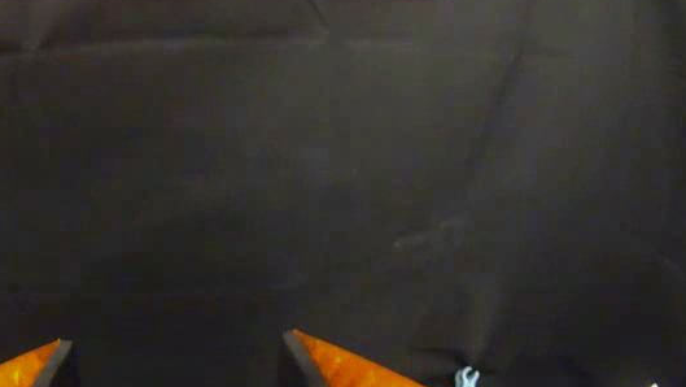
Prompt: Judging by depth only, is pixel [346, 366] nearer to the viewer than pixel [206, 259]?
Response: Yes

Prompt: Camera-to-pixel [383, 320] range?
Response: 77.0 centimeters

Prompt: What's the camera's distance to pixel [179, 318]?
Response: 58.9 centimeters

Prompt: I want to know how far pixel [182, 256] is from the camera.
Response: 52.0 centimeters

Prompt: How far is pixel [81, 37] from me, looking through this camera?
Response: 32.4 centimeters

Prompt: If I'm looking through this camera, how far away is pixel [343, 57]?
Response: 45.1 centimeters

